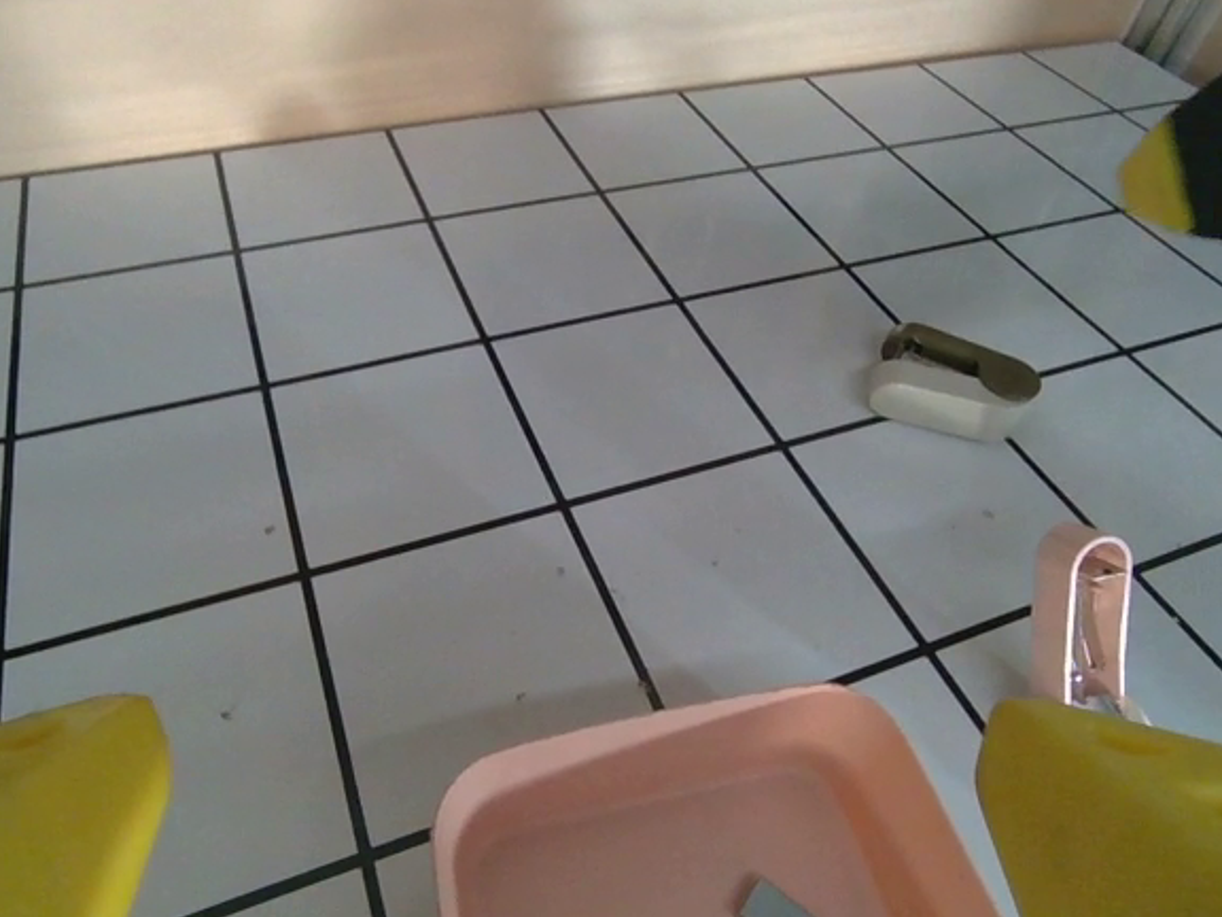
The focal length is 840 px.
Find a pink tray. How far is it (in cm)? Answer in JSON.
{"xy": [637, 826], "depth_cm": 24.8}
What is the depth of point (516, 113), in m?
0.534
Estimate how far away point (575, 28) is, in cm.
51.4
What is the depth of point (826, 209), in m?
0.482
